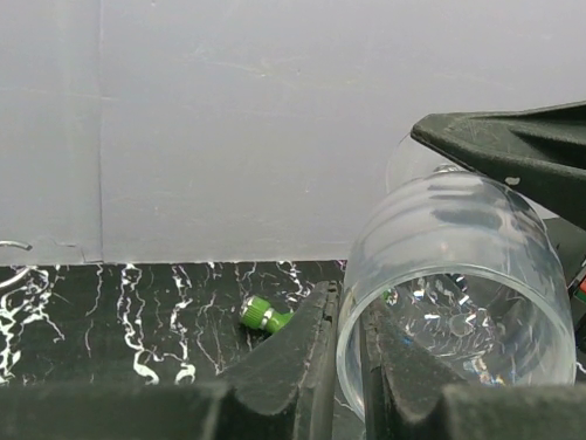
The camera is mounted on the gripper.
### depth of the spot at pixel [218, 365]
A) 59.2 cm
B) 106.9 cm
A)

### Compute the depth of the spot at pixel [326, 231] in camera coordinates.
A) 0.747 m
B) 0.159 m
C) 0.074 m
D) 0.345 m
A)

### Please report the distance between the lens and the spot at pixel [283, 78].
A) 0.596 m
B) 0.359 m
A)

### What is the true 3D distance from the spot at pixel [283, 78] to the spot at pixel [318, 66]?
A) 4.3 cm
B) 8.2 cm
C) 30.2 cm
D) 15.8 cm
A)

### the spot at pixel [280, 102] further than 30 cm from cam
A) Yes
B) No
A)

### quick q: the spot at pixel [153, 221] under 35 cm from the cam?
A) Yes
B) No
B)

